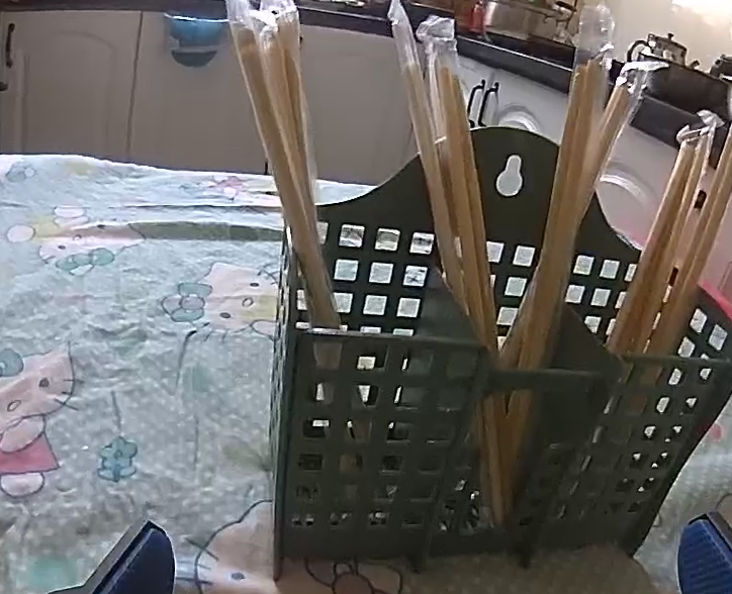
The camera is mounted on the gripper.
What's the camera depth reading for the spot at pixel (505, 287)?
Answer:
0.262 m or so.
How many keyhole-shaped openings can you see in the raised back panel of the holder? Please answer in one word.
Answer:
One
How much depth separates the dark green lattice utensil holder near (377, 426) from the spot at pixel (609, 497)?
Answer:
The spot at pixel (609, 497) sits 0.042 m further back.
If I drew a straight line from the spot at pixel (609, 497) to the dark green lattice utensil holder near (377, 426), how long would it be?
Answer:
approx 0.116 m
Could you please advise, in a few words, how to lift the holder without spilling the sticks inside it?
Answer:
Keep it upright and lift slowly
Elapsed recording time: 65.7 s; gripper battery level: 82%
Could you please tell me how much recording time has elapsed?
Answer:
The elapsed recording time is 65.7 seconds.
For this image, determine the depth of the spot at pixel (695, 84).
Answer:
Close to 0.882 m.
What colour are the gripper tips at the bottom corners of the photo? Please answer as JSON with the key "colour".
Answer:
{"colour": "blue"}
